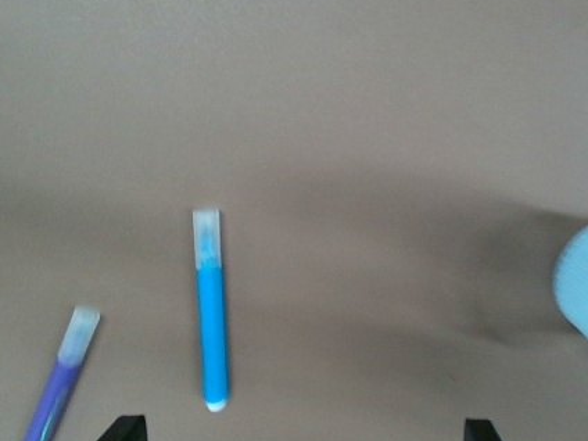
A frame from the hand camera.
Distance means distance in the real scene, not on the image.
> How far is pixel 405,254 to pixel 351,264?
around 34 millimeters
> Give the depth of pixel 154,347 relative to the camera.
around 357 millimeters
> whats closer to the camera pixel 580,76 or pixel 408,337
pixel 580,76
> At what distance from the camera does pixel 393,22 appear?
around 297 millimeters
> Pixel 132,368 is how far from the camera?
around 362 millimeters
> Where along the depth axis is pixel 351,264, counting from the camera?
around 334 millimeters
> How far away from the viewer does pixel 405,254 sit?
around 329 millimeters
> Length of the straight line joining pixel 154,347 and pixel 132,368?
around 22 millimeters
